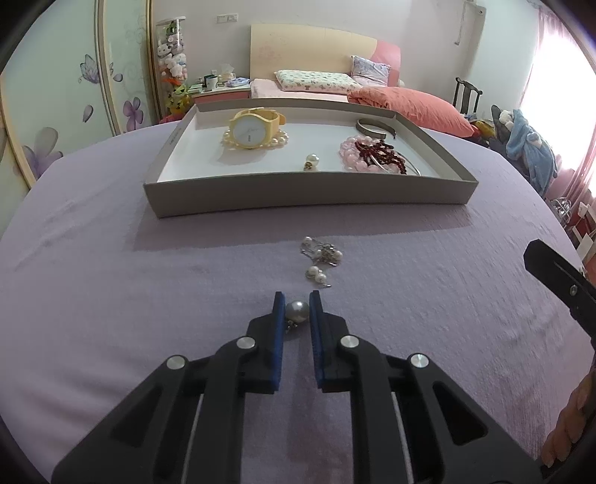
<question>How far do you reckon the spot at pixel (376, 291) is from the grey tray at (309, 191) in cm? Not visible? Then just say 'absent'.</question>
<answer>Approx. 8.7 centimeters.</answer>
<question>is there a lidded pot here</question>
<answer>No.</answer>
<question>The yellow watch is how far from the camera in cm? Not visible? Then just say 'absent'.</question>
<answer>Approx. 21.6 centimeters.</answer>
